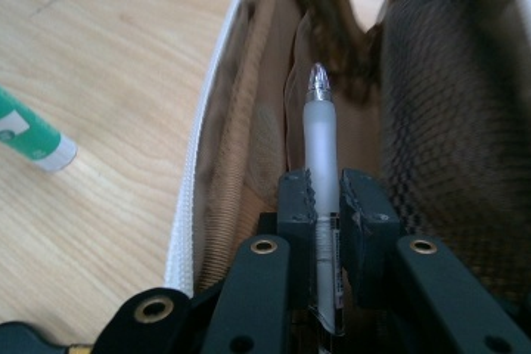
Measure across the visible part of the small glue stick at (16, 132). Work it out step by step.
True span ≈ 2.3 cm
Endpoints: (7, 145), (32, 113)
Apparent span = √((32 − 7)² + (145 − 113)²) = 41 px
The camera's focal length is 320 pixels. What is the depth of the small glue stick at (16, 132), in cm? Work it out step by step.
Distance from the camera = focal length × true span ÷ apparent span = 320 × 2.3 ÷ 41 = 18.0 cm
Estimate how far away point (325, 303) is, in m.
0.09
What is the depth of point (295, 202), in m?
0.08
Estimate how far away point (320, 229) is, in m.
0.09
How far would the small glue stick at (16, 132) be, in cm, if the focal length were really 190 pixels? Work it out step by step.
Distance from the camera = focal length × true span ÷ apparent span = 190 × 2.3 ÷ 41 = 10.7 cm
